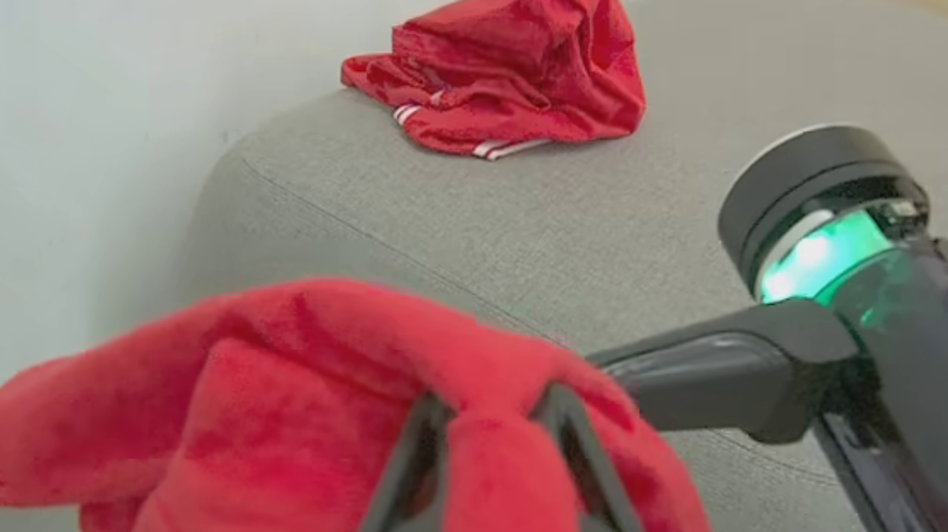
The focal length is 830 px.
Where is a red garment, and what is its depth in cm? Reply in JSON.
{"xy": [510, 75], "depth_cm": 59.5}
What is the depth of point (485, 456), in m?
0.081
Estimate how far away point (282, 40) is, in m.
0.786
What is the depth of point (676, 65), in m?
0.760
